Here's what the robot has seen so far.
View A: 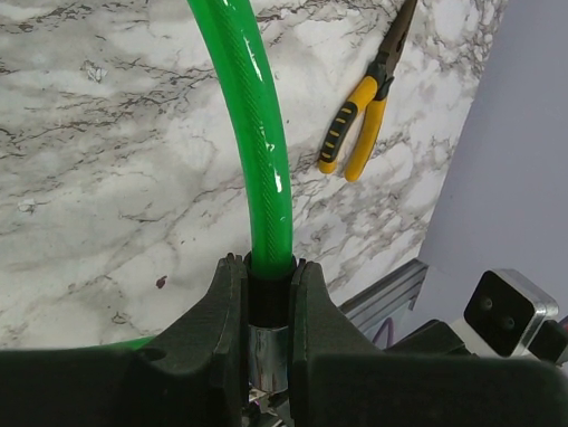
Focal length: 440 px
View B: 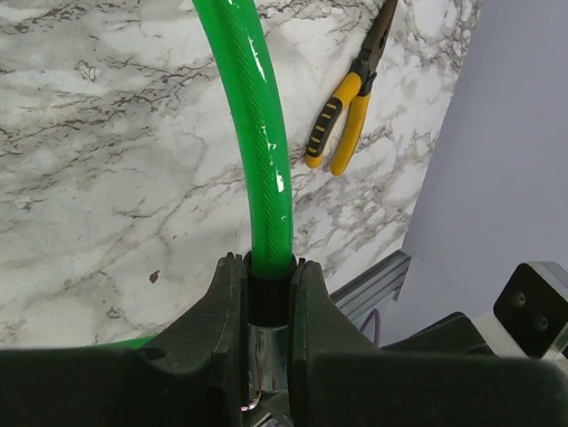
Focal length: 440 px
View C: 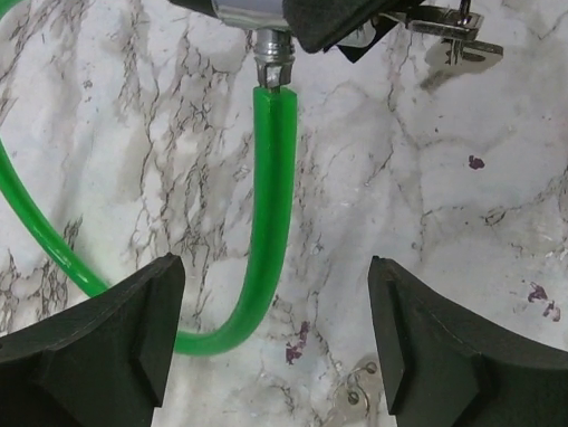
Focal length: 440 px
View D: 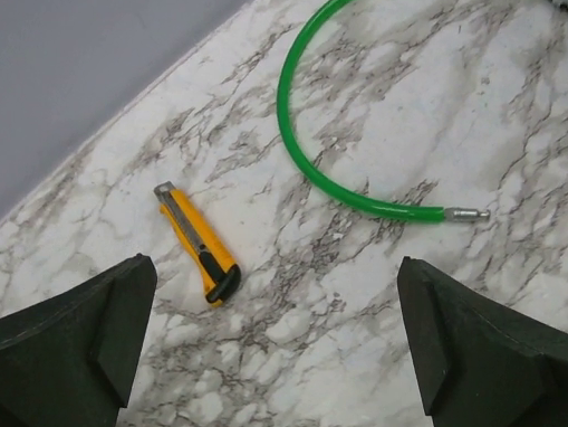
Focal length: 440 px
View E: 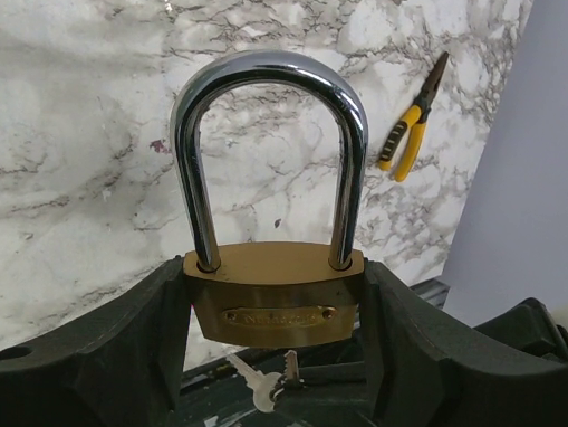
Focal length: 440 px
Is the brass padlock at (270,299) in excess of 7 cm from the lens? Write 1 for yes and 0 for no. 1
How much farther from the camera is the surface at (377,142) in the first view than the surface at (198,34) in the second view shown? 18.1 cm.
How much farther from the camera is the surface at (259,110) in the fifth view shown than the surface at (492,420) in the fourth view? 27.5 cm.
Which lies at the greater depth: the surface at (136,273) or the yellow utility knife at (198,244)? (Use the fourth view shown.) The yellow utility knife at (198,244).
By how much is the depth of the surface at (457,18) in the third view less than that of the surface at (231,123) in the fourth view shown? 36.6 cm.
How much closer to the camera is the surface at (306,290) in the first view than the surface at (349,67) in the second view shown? 25.6 cm.
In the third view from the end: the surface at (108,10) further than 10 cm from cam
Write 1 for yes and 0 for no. 1
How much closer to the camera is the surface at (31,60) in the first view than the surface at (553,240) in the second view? 37.9 cm.
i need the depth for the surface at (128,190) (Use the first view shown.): ~24.2 cm.
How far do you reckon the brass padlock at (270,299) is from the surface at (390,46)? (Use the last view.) ~38.1 cm.
